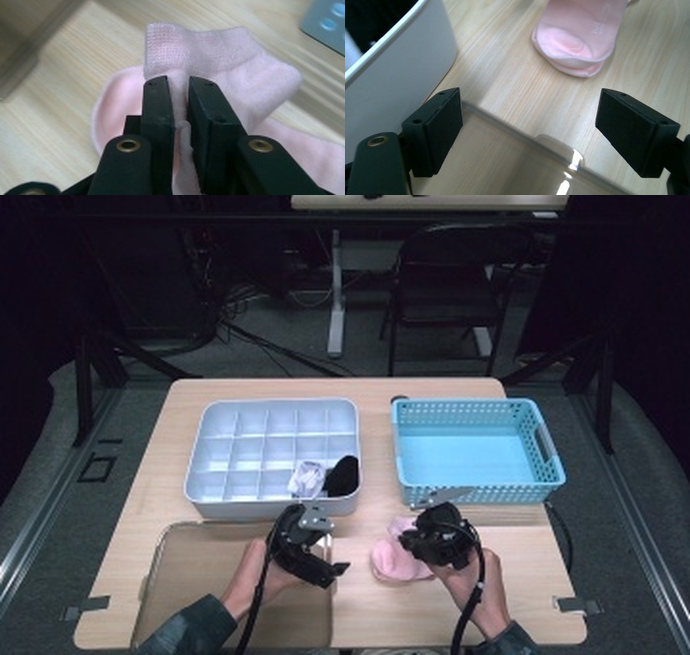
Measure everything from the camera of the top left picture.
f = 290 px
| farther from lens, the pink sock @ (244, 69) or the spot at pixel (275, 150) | pink sock @ (244, 69) |
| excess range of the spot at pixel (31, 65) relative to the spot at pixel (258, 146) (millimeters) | 125 |
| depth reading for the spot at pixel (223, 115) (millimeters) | 81 |
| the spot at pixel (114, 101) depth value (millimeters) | 183 |
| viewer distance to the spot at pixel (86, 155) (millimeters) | 180 |
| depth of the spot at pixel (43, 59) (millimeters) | 200 |
